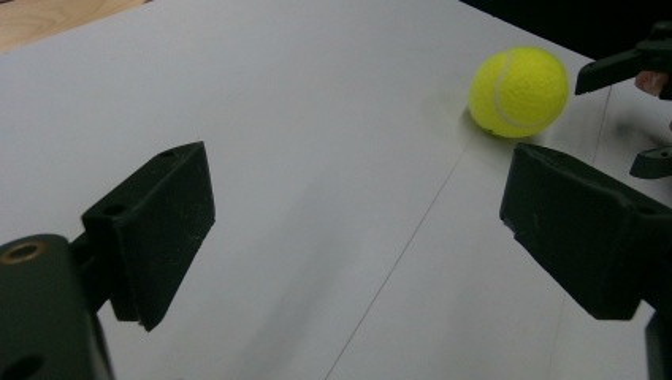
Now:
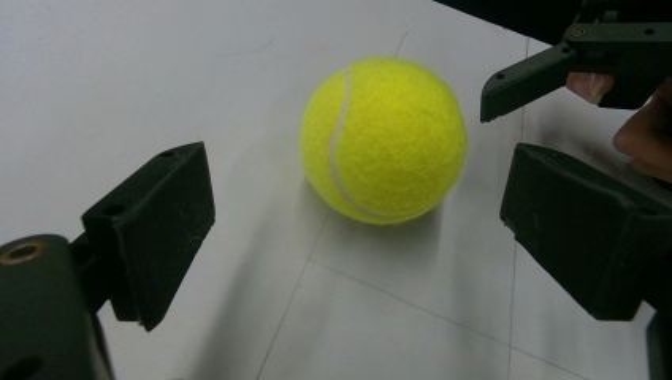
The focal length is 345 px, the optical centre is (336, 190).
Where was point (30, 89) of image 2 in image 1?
[321, 50]
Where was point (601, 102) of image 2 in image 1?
[660, 93]
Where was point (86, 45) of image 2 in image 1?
[342, 34]
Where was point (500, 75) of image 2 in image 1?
[591, 64]
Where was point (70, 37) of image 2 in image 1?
[333, 29]
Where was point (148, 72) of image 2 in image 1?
[373, 51]
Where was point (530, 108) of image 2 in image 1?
[610, 110]
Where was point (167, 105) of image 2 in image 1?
[385, 68]
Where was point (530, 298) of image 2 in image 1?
hidden
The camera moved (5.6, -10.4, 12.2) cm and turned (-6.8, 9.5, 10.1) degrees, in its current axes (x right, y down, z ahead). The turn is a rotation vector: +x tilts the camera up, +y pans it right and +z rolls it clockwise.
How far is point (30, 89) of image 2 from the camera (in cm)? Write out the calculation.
In image 1: (321, 50)
Lens distortion: small
Without the rotation = (321, 50) rotated by (6.8, -9.5, -10.1) degrees = (230, 6)
Disparity in x = 230 − 30 = 200 px
Pixels from centre = 230 − 336 = -106 px
Depth = (focal length × move right − pixels from centre × move ahead) / disparity = (345 × 5.6 − (-106) × 12.2) / 200 = (1932 − (-1293.2)) / 200 = 3225.2 / 200 = 16.1 cm
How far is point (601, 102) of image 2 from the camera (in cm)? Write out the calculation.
In image 1: (660, 93)
Lens distortion: small
Without the rotation = (660, 93) rotated by (6.8, -9.5, -10.1) degrees = (556, 15)
Disparity in y = 15 − 102 = -87 px
Pixels from centre = 15 − 190 = -175 px
Depth = (focal length × move down − pixels from centre × move ahead) / disparity = (345 × (-10.4) − (-175) × 12.2) / (-87) = (-3588 − (-2135)) / (-87) = -1453 / (-87) = 16.7 cm
